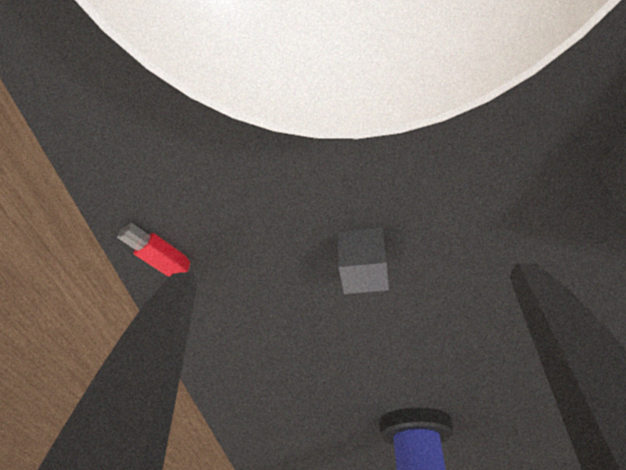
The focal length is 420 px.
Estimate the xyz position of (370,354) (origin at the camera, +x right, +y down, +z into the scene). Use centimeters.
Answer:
(5.6, 11.5, 40.2)

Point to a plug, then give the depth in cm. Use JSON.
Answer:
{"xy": [154, 250], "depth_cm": 27.3}

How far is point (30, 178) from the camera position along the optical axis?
116.5 cm

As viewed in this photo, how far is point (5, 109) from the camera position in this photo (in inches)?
39.60

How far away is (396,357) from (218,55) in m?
0.33

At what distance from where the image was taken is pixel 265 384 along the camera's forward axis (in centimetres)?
45.8

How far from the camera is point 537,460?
65.7 centimetres

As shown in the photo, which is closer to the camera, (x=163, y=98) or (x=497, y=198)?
(x=163, y=98)

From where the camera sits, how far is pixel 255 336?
38.0 cm

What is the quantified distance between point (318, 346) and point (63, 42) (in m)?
0.30

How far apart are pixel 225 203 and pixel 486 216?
162mm

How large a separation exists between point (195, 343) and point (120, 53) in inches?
10.78

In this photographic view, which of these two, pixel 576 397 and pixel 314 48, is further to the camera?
pixel 314 48

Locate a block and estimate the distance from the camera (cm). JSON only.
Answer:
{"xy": [362, 261], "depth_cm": 25.5}

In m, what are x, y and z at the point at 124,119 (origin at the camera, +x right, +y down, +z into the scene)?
(-0.096, -0.059, 0.215)

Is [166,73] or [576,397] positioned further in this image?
[166,73]

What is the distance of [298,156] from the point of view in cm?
23.0

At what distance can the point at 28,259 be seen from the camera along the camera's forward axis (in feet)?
4.70

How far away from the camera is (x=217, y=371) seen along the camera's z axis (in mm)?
435
